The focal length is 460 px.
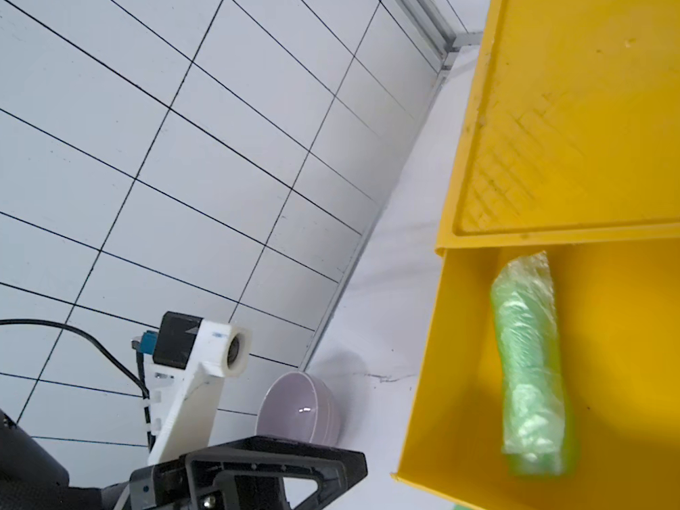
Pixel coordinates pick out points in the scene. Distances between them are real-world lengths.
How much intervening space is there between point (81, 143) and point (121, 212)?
71 millimetres

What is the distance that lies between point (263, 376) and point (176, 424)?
0.438m

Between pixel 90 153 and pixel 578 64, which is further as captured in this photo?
pixel 90 153

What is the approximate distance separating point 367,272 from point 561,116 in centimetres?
43.0

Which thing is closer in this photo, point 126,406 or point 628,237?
point 628,237

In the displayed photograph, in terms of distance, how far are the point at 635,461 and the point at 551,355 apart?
0.209ft

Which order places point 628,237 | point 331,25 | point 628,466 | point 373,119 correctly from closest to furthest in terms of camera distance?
point 628,237 < point 628,466 < point 331,25 < point 373,119

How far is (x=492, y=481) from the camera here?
0.763 feet

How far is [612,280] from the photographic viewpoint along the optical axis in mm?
231

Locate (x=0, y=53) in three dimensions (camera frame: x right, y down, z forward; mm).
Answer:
(-286, -160, 493)

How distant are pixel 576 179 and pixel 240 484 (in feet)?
0.754

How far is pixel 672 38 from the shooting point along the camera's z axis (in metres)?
0.194

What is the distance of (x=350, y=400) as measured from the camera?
1.875ft

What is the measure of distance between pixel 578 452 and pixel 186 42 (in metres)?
0.549

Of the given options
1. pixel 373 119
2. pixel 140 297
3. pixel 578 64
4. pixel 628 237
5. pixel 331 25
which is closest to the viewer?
pixel 628 237

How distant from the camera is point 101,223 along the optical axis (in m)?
0.560

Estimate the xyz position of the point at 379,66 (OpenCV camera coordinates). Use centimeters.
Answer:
(6.6, -25.7, 70.5)

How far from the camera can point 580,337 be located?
23.3cm

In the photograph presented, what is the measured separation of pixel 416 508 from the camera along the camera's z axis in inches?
17.34

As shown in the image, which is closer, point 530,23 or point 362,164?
point 530,23

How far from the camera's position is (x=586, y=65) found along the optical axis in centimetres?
22.4

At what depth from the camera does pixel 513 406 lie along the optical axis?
0.218m

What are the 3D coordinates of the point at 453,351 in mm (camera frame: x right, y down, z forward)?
(66, 52, 252)
